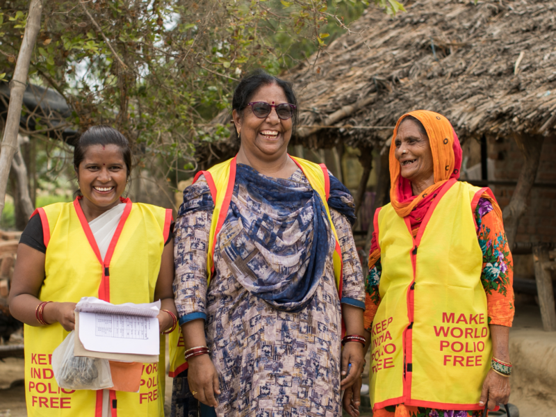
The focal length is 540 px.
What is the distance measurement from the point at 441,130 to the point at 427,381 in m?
1.04

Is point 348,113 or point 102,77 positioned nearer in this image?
point 102,77

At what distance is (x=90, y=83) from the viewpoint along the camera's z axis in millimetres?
4090

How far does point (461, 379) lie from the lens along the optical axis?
2150 mm

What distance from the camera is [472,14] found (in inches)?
268

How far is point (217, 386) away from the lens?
2.13 metres

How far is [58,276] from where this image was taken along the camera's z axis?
80.6 inches

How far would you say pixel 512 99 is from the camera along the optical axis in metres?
4.91

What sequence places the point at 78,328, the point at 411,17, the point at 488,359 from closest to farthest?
the point at 78,328
the point at 488,359
the point at 411,17

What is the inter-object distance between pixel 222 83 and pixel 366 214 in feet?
19.5

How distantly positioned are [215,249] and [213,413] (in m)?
0.67

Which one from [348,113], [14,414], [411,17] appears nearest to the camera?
[14,414]

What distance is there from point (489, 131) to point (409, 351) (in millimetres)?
3329

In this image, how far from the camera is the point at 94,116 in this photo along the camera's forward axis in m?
3.97

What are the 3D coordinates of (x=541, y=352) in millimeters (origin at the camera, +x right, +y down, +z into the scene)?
(2429, 1332, 4980)

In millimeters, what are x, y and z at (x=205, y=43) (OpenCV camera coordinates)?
(-519, -1179, 3852)

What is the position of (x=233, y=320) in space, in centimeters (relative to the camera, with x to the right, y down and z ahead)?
(-18, 45, 220)

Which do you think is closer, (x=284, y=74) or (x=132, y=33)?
(x=132, y=33)

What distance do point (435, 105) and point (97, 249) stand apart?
424 cm

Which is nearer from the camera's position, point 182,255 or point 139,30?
point 182,255

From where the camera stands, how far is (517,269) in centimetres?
733

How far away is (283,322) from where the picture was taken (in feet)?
7.05

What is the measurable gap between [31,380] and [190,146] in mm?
2558
